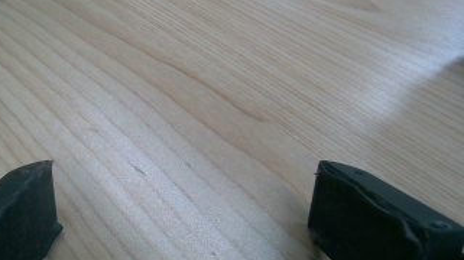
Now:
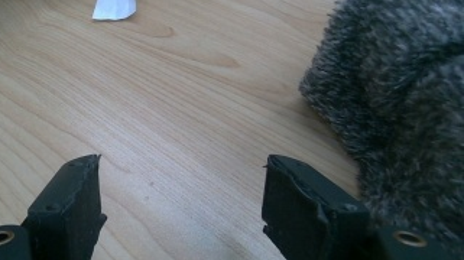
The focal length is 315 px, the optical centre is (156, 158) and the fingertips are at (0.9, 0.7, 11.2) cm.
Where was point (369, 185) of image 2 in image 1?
out of view
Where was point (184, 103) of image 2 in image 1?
[320, 45]
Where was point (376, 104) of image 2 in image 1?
out of view
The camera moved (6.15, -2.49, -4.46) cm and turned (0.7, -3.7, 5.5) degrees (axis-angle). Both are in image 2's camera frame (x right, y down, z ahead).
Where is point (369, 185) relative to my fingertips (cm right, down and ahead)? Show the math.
In image 1: out of view, so can't triangulate
Depth by eye ~ 13.7 cm
Right of the camera = (x - centre x) * depth / focal length = (369 - 156) * 13.7 / 315 = 9.3 cm
Down from the camera = (y - centre y) * depth / focal length = (185 - 158) * 13.7 / 315 = 1.2 cm
From the fingertips = (right, down, depth) - fingertips = (9.3, 1.2, 13.7) - (0.9, 0.7, 11.2) = (8.4, 0.5, 2.5) cm
Would closing now pinch that exact spot? no
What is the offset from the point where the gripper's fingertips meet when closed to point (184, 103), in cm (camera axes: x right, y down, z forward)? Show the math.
In image 1: (320, 45)
Lens distortion: small
Corrected for the turn = (320, 45) rotated by (-0.7, 3.7, -5.5) degrees = (334, 29)
Shift in x = 334 - 184 = 150 px
Pixels from centre = 334 - 156 = 178 px
Depth = (focal length * move right - pixels from centre * move ahead) / shift = (315 * 6.15 - 178 * (-4.46)) / 150 = (1937.25 - (-793.88)) / 150 = 2731.13 / 150 = 18.2 cm
Right of the camera = (x - centre x) * depth / focal length = (184 - 156) * 18.2 / 315 = 1.6 cm
Down from the camera = (y - centre y) * depth / focal length = (103 - 158) * 18.2 / 315 = -3.2 cm
From the fingertips = (right, down, depth) - fingertips = (1.6, -3.2, 18.2) - (0.9, 0.7, 11.2) = (0.7, -3.9, 7.0) cm
Would closing now pinch that exact spot? no
